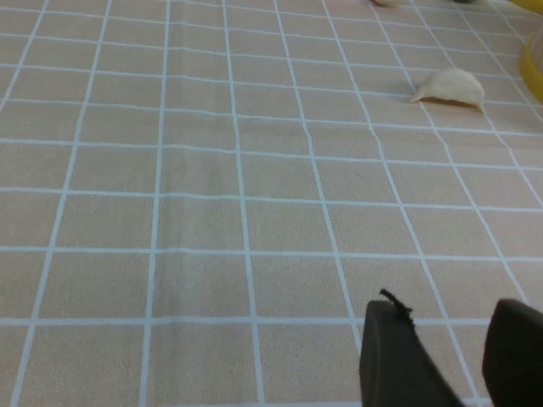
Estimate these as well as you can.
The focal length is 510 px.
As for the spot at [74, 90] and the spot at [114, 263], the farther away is the spot at [74, 90].
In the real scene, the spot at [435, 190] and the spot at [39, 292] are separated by 232 mm, point to point.
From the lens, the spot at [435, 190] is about 321 mm away.
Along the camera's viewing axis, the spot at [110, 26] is 391 mm out.
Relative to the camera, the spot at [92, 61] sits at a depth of 356 mm.
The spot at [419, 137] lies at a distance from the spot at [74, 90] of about 233 mm.
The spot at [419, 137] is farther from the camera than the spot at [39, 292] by 136 mm.
